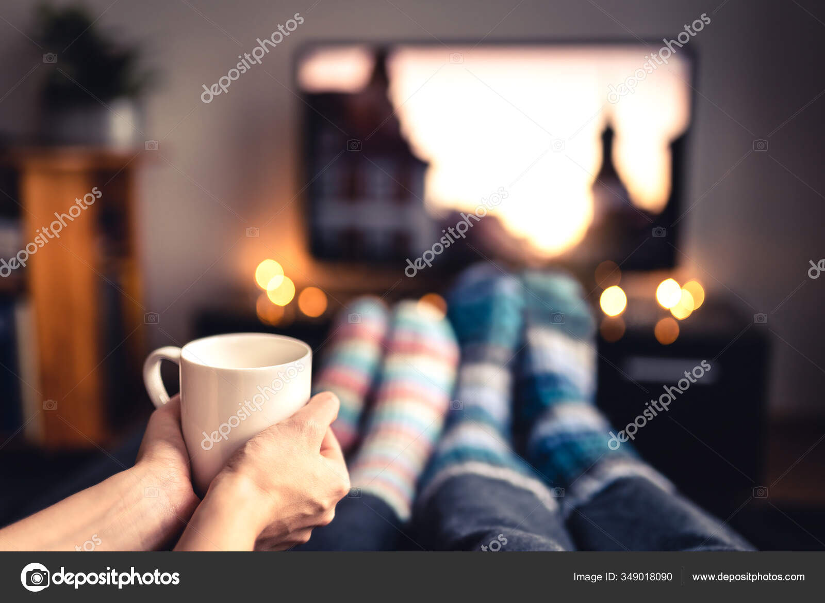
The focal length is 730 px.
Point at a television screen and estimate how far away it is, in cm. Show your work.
Pixel: (493, 151)
Endpoints: (305, 151), (681, 154)
Apparent size = √((681 − 305)² + (154 − 151)²) = 376 px
Physical size ≈ 94.5 cm
Distance = focal length × physical size / apparent size = 730 × 94.5 / 376 = 183.5 cm
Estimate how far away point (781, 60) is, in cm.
185.5
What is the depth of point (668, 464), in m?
1.588
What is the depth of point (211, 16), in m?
1.915
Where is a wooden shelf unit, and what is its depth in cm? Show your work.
Pixel: (80, 289)
Endpoints: (80, 148), (82, 445)
Apparent size = √((82 − 80)² + (445 − 148)²) = 297 px
Physical size ≈ 69.1 cm
Distance = focal length × physical size / apparent size = 730 × 69.1 / 297 = 169.8 cm
